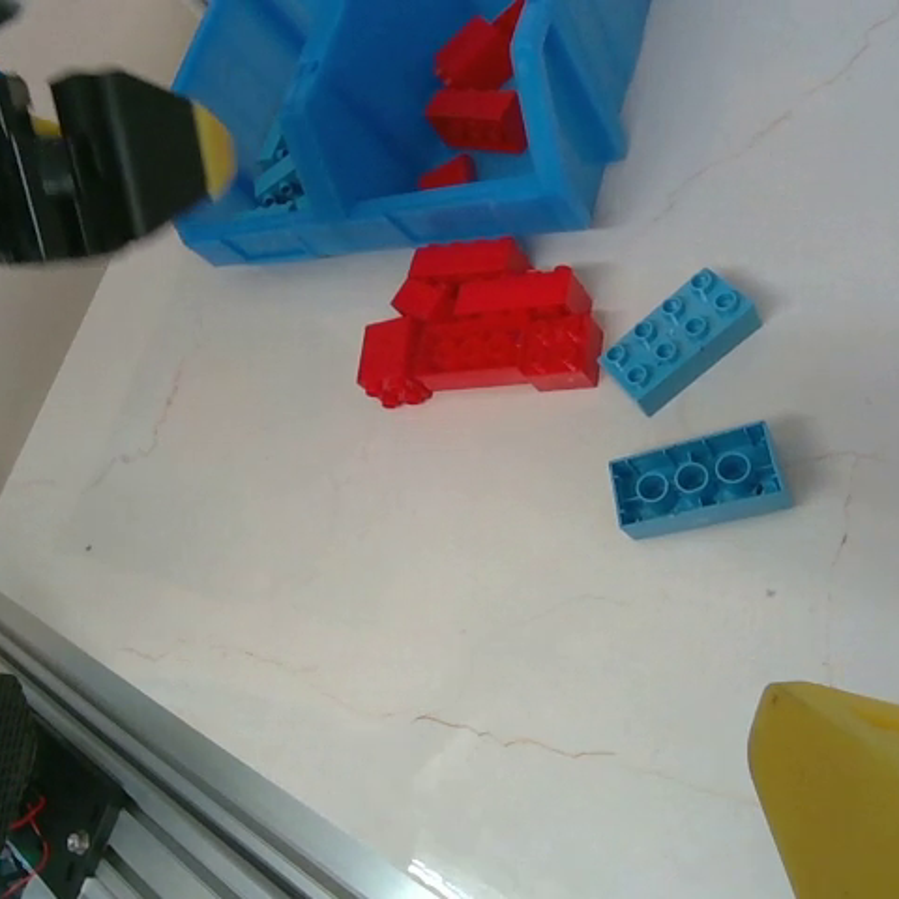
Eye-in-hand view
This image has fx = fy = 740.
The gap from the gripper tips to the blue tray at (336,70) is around 415 millimeters.
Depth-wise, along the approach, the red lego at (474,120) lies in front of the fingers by 415 millimeters.
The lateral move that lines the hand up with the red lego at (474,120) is 53 millimeters to the right.
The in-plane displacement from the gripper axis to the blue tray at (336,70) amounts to 29 millimeters to the left and 78 millimeters up.
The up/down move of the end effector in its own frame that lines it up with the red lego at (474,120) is 51 millimeters up.
